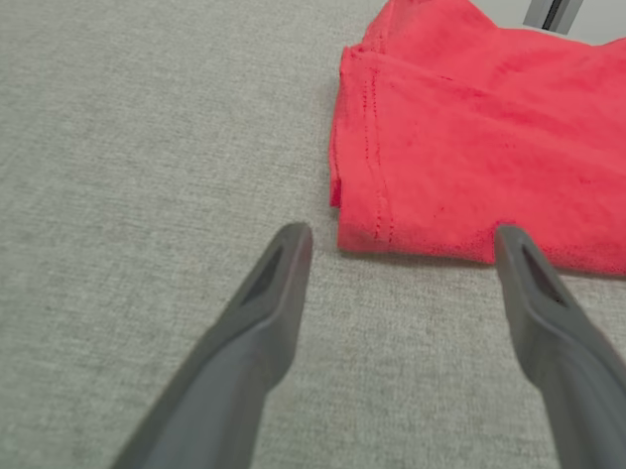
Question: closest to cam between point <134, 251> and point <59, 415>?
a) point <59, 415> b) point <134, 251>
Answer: a)

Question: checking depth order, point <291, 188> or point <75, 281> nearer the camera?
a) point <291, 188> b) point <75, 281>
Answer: b)

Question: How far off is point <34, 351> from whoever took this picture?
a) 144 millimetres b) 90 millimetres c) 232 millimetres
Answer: a)

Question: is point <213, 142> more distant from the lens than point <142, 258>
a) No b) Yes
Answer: b)

